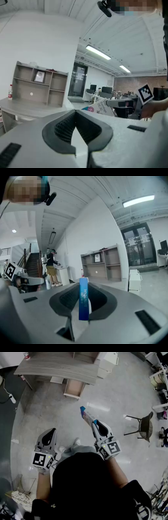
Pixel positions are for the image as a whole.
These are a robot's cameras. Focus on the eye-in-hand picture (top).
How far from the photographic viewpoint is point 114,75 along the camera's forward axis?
17.922ft

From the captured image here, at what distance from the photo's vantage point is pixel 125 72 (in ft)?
15.032

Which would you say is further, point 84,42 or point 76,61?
point 76,61

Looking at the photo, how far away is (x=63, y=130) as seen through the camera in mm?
69

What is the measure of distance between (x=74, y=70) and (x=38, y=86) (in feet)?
10.488

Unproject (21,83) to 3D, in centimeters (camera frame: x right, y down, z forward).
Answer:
(-101.7, 0.5, 64.8)

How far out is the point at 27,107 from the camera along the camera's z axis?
0.510m

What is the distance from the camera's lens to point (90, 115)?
0.290 ft

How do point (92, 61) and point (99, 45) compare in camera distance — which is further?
point (92, 61)

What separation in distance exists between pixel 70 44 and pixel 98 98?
105.01 inches

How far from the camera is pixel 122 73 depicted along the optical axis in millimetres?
4812

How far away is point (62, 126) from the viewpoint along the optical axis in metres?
0.067

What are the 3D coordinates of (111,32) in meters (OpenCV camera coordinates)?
(0.953, -1.598, 1.431)

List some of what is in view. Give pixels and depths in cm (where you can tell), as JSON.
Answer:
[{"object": "bottle", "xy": [10, 92]}, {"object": "box", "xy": [98, 106], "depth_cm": 25.7}]

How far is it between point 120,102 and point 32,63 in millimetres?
1083

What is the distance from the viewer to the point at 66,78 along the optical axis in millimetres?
921

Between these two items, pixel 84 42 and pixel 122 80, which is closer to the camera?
pixel 84 42

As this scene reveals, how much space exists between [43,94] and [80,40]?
7.537 feet
